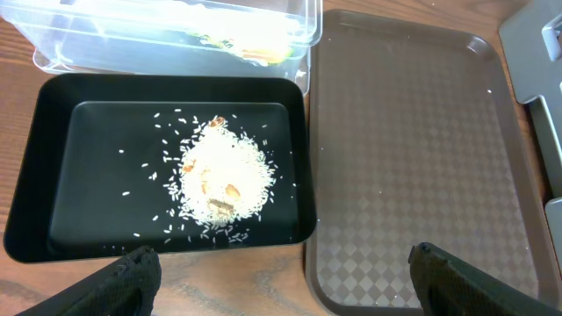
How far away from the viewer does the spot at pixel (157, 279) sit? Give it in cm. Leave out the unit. 9.5
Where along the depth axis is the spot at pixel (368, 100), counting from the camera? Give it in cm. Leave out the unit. 38.7
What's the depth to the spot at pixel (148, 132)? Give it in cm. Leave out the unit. 32.4
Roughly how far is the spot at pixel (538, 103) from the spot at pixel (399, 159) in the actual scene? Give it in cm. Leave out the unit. 23.5
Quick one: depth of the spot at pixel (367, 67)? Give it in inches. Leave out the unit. 16.0
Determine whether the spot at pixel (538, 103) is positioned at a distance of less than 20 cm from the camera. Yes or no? no
